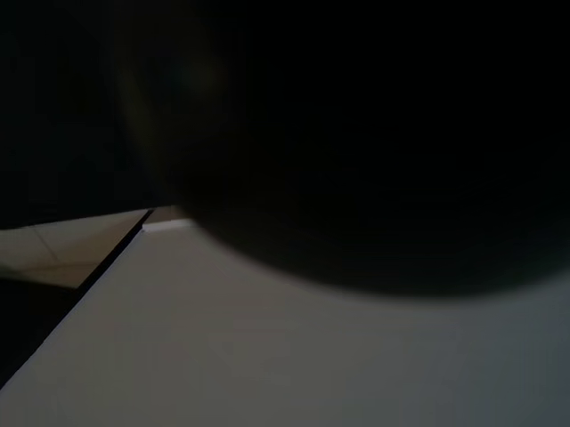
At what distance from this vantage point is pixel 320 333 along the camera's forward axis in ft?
0.42

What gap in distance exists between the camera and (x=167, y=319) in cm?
16.0

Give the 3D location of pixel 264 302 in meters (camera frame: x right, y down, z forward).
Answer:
(-0.009, 0.037, 0.146)

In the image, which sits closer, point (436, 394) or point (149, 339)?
point (436, 394)

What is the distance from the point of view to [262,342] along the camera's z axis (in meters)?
0.13

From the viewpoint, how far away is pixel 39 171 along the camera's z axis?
0.16 metres

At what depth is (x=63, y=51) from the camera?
5.88 inches

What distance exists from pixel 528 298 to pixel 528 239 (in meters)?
0.02

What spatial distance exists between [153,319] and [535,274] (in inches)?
5.84

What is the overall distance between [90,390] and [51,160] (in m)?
0.10

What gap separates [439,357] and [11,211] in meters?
0.19

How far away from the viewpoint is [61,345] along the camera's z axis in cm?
13.4

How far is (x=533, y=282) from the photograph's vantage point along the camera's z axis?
11.3 cm

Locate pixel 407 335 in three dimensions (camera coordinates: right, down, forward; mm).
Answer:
(40, 42, 119)

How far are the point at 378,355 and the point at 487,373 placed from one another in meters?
0.03

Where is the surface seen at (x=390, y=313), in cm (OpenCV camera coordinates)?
(3.6, 3.5, 12.2)

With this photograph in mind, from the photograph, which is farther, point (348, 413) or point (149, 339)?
point (149, 339)

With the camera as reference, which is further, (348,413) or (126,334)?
(126,334)

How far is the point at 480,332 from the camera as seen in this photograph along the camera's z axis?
115 mm

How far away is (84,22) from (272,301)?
0.443 ft

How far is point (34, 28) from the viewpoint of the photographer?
0.14m
